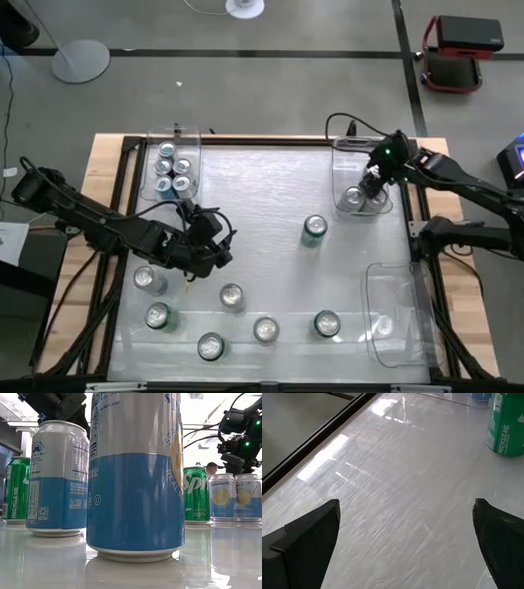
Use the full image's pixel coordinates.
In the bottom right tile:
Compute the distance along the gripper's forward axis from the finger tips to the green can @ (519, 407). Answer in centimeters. 16.1 centimeters
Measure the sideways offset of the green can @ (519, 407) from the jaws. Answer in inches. 5.6 inches right
